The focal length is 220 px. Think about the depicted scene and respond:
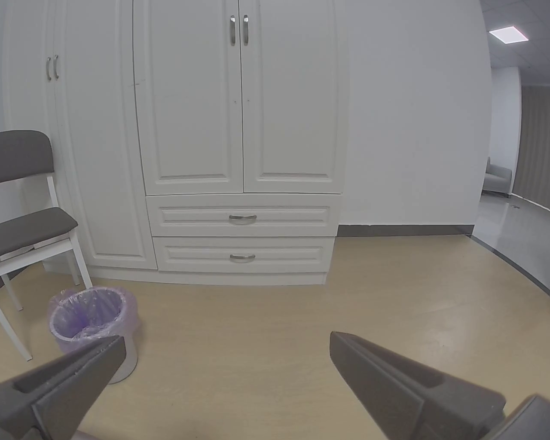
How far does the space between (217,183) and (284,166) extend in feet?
0.86

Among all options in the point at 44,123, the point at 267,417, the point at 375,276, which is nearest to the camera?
the point at 267,417

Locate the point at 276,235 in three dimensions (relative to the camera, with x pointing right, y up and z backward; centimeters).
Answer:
(0.7, -6.2, -93.0)

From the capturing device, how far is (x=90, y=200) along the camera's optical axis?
0.76 m

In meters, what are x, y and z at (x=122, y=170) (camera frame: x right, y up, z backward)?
(-0.602, 0.208, -0.747)

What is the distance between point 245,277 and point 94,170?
2.695 ft

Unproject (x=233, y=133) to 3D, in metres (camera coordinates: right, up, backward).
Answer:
(-0.141, 0.314, -0.774)

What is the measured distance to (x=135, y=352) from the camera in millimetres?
547

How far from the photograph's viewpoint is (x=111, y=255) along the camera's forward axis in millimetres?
869

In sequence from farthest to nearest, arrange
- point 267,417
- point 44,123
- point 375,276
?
point 375,276, point 44,123, point 267,417

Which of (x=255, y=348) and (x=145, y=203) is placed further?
(x=145, y=203)

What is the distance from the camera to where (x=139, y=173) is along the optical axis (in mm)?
765

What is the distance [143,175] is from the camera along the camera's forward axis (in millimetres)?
770

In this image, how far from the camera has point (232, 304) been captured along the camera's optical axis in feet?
2.94

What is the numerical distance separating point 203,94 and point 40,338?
3.755 feet

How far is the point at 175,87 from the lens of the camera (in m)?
0.68

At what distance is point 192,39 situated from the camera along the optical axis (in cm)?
62.7

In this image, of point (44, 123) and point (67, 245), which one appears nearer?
point (67, 245)

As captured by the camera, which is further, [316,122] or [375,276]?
[375,276]

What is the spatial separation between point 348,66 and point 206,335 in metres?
1.11

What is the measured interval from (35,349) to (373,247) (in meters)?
1.89

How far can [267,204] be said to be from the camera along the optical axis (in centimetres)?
88.0

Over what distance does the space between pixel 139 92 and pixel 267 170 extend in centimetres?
57.3
